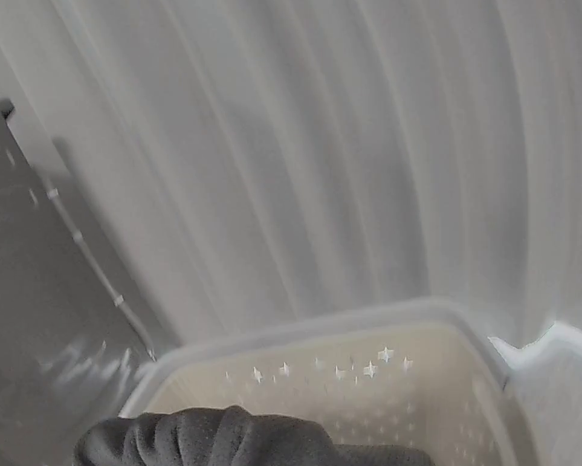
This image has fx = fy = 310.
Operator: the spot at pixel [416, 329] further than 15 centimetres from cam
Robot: yes
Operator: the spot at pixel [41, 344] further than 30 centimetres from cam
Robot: yes
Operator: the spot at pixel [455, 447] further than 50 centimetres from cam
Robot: no
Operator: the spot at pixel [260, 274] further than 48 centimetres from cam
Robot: yes
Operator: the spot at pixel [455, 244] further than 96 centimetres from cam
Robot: no
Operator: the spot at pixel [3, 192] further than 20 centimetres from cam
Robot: yes
